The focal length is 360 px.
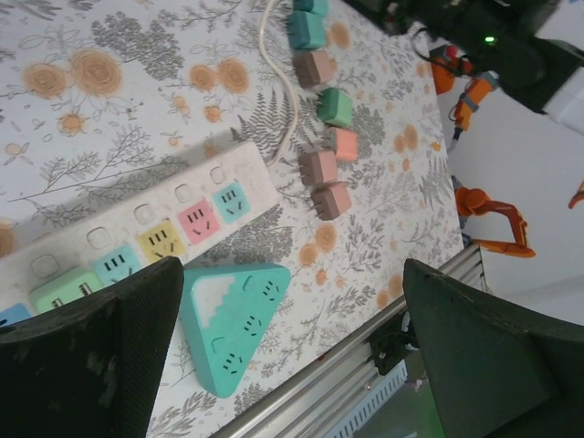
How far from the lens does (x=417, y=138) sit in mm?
657

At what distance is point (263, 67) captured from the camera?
1.448 feet

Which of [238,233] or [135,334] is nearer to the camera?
[135,334]

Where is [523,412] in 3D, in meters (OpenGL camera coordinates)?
(0.047, -0.038, -0.070)

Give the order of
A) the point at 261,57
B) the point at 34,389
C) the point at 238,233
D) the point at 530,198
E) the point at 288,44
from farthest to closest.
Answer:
the point at 530,198, the point at 288,44, the point at 261,57, the point at 238,233, the point at 34,389

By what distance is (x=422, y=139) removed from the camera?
2.192ft

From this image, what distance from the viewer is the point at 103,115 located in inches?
12.78

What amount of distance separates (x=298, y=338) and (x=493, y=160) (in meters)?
0.561

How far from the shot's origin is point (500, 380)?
0.078 m

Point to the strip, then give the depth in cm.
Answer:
(240, 161), 37.8 cm

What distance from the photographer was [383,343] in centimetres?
55.1

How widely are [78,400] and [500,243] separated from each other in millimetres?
850

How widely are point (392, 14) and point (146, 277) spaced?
1.383 ft

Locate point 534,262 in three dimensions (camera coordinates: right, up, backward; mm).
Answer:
(505, -88, -727)

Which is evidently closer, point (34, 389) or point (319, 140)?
point (34, 389)

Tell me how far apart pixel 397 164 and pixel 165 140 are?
40.1cm

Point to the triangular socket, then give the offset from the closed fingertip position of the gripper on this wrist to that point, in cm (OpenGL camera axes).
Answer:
[233, 319], offset (-5.7, -8.1, -20.8)

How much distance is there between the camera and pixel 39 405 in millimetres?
68

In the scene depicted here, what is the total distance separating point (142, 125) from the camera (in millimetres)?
346
